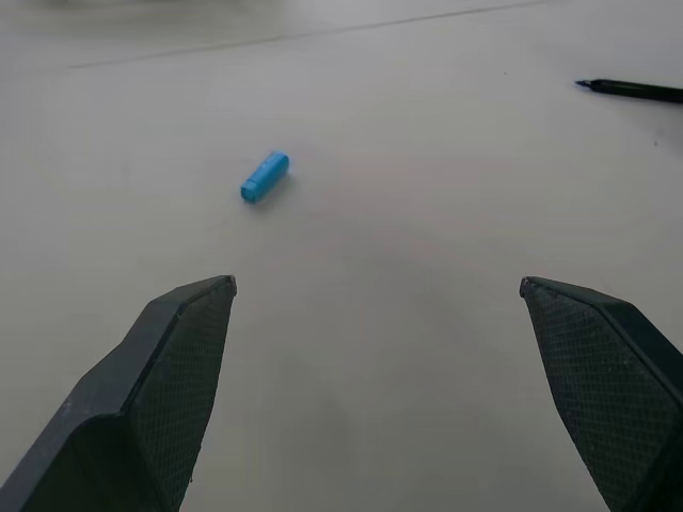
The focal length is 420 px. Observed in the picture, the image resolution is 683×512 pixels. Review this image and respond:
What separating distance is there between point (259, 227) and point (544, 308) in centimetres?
13.5

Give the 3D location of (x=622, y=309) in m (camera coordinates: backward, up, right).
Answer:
(-0.072, -0.009, 0.048)

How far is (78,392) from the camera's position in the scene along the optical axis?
5.8cm

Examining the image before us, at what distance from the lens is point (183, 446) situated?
6.9 cm

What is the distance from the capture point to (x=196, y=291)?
0.082m

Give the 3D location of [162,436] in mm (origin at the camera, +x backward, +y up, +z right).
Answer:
(-63, -27, -27)

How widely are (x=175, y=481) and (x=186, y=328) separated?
24 mm

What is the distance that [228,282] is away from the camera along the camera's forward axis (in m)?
0.098

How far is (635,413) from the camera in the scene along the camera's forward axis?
0.063 m

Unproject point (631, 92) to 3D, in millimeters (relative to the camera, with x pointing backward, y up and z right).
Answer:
(-333, 133, 230)

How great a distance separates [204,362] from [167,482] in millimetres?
22

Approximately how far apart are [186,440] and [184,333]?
0.018 metres

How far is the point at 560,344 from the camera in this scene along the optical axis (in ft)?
0.278

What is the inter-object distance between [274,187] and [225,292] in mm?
126

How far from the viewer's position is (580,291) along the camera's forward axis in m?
0.084

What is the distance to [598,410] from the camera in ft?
0.236

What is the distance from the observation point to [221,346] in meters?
0.091

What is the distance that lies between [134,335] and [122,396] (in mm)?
13
